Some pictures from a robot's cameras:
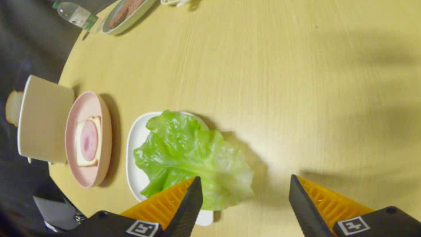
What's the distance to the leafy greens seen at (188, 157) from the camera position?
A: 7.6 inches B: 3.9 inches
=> A
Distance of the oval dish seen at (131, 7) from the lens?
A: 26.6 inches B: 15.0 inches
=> B
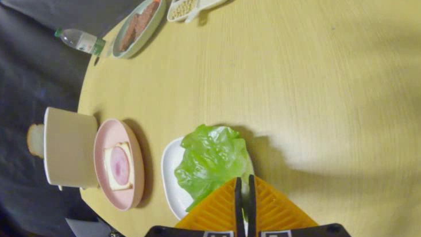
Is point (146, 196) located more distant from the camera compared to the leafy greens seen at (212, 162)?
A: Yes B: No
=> A
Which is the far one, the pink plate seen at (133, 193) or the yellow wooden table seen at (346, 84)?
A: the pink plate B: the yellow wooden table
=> A
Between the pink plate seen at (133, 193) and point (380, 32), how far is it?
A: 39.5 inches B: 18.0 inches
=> B
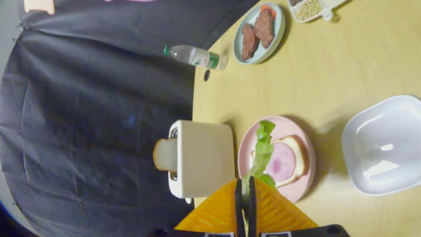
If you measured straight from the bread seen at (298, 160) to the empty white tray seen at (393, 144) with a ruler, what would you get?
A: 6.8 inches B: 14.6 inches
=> A
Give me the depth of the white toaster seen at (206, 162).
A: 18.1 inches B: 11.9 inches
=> A
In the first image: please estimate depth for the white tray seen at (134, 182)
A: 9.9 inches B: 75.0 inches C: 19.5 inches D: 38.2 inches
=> A
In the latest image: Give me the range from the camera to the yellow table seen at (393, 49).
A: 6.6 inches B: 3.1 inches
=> A
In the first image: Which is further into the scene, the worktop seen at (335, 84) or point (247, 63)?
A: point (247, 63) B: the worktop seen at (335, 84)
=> A
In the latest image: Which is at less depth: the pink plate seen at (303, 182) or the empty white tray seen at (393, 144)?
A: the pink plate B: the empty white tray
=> B
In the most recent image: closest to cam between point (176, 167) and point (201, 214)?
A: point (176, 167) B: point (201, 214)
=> B
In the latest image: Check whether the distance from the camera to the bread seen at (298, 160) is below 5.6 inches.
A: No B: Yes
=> A
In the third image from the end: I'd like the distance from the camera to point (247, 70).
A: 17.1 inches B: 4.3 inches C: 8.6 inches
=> C
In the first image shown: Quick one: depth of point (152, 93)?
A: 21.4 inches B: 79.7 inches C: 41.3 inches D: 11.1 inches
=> D
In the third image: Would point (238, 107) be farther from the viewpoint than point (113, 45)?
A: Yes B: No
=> B
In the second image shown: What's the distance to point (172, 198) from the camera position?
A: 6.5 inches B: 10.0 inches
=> B
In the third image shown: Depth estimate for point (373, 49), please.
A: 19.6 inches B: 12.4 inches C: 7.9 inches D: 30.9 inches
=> C
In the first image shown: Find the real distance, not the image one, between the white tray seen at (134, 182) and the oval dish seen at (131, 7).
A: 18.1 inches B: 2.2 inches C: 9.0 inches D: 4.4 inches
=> A
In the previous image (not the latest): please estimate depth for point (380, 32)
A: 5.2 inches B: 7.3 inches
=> A
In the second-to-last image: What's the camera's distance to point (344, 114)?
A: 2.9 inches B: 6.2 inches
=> B
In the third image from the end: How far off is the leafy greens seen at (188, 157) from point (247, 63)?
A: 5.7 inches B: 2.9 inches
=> A
